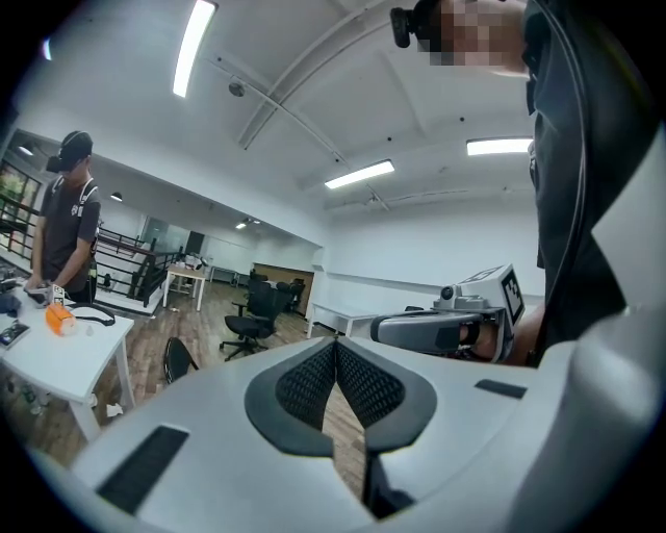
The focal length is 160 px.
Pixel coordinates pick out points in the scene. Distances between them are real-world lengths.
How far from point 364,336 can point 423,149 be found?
353.4 cm

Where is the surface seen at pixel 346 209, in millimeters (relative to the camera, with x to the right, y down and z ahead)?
(332, -1379, 3949)

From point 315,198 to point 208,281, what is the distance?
532.2 centimetres

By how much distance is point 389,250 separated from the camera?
318.2 cm

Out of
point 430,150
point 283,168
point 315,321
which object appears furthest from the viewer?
point 315,321

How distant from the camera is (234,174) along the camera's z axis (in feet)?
8.059

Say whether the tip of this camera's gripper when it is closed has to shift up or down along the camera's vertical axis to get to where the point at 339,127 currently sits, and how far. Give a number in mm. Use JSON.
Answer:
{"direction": "up", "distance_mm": 2091}

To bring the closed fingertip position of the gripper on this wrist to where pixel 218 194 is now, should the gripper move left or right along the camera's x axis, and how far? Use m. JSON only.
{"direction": "left", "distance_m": 2.043}

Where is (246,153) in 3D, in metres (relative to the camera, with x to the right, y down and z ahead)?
(-1.744, -2.189, 2.526)

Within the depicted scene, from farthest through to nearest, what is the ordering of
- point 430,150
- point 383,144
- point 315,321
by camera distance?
point 315,321 > point 383,144 > point 430,150

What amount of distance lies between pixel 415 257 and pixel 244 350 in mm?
3177

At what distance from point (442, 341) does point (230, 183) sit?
342.1cm

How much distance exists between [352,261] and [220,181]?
127.42 inches

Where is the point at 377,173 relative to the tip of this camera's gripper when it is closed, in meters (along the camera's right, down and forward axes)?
(0.611, -1.313, 1.880)

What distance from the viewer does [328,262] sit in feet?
14.008

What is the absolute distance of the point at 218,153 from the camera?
2143mm

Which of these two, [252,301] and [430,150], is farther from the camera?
[252,301]

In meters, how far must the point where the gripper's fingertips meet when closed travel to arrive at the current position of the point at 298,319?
4.590

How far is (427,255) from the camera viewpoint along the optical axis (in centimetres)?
265.4

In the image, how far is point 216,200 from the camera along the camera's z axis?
227.5 centimetres

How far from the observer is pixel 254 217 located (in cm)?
283.2

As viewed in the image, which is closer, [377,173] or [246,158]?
[377,173]

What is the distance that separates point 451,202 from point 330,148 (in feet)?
7.925

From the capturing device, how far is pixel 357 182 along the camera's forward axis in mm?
2981

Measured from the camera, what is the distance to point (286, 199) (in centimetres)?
335.5

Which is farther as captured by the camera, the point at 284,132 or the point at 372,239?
the point at 372,239

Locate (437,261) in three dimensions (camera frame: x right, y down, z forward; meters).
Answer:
(1.869, -0.015, 2.507)
